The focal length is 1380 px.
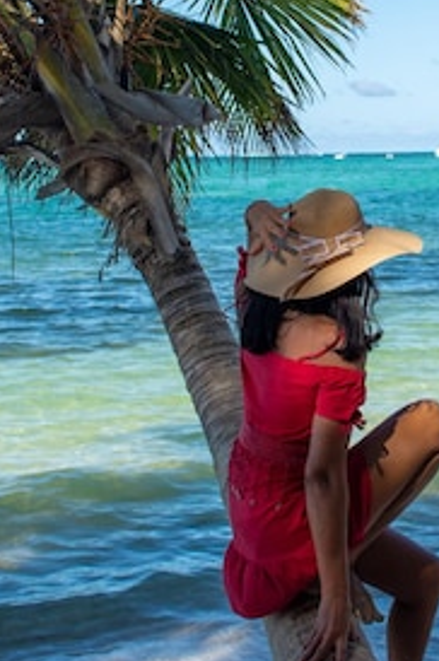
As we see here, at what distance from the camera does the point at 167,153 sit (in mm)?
4997

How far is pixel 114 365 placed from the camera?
14491 mm

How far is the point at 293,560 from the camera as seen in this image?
3240 millimetres

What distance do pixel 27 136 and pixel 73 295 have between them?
54.3 ft

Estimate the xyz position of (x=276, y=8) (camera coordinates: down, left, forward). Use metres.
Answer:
(-1.41, -0.25, 5.99)

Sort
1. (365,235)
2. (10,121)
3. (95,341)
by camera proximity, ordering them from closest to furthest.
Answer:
(365,235) → (10,121) → (95,341)

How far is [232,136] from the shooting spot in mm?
6832

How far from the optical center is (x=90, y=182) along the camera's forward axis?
15.7ft

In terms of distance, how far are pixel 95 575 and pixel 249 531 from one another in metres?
4.21

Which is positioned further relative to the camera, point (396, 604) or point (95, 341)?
point (95, 341)

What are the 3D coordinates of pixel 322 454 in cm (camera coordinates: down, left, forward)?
(27, -22, 303)

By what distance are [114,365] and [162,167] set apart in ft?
31.9

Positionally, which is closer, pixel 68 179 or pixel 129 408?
pixel 68 179

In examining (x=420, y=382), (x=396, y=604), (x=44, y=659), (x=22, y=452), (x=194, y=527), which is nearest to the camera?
(x=396, y=604)

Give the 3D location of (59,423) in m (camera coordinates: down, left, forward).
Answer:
(0.75, 1.30, 11.56)

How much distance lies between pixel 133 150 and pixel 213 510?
14.0 feet

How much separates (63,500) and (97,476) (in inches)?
23.0

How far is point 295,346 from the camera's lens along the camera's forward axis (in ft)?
10.2

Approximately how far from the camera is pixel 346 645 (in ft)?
9.95

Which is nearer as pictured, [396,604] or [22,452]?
[396,604]

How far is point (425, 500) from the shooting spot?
341 inches

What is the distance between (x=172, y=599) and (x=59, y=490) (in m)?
2.52

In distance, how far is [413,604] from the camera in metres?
3.71
